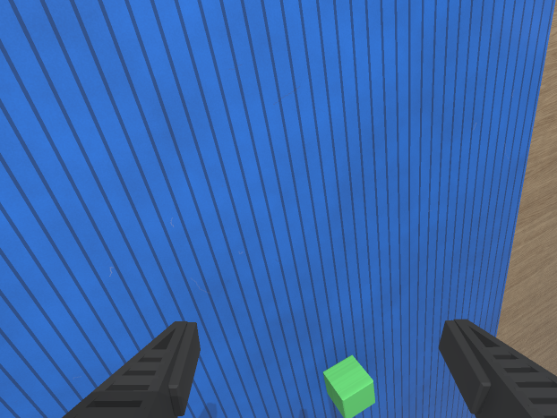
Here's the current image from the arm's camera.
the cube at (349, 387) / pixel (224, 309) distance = 15 cm
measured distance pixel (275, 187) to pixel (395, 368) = 28 cm
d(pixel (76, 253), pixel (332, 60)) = 19 cm
